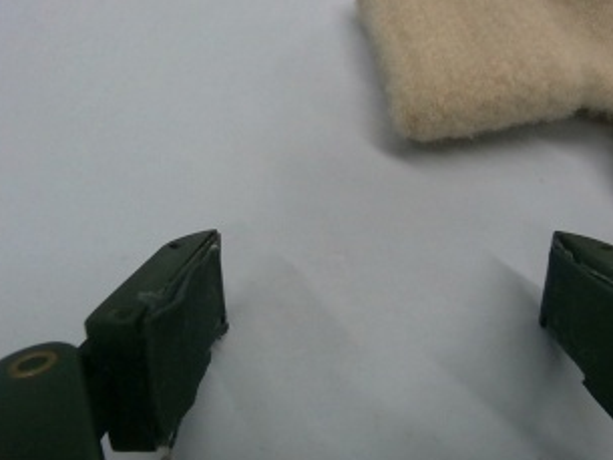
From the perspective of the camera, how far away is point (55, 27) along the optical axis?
0.169 meters

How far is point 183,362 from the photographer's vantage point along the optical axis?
73mm

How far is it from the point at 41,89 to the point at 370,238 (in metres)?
0.121

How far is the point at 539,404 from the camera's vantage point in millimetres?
91

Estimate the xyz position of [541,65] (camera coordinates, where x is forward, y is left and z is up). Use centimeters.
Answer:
(11.1, -6.3, 4.4)

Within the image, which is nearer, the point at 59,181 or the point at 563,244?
the point at 563,244

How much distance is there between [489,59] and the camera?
0.377 feet

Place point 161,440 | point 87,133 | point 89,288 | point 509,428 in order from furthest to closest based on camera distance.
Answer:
point 87,133, point 89,288, point 509,428, point 161,440

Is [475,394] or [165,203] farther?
[165,203]

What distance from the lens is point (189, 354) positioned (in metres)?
0.075

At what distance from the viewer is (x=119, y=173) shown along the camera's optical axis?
0.132m

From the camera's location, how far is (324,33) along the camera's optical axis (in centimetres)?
15.7

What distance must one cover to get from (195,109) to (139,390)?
0.100 metres

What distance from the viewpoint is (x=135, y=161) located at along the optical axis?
13.4cm

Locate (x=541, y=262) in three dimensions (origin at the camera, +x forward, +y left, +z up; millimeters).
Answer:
(107, -60, -8)

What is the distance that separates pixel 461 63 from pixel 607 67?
0.132ft

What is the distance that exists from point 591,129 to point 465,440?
3.98 inches

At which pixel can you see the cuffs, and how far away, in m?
[483,63], 0.115 m
